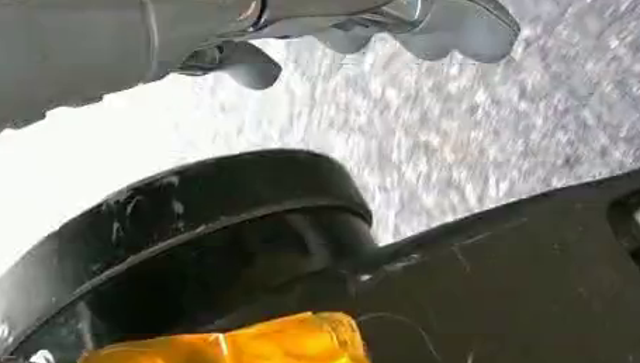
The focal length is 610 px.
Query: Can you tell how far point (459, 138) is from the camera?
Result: About 0.296 m.
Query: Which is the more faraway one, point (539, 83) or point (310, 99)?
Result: Point (310, 99) is more distant.
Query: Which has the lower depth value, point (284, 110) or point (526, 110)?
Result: Point (526, 110), it seems.
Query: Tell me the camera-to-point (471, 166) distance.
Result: That's 0.290 m.
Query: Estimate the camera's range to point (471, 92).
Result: Roughly 0.293 m from the viewpoint.
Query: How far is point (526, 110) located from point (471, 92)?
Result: My estimate is 0.030 m.
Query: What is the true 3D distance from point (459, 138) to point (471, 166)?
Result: Straight line: 0.016 m.
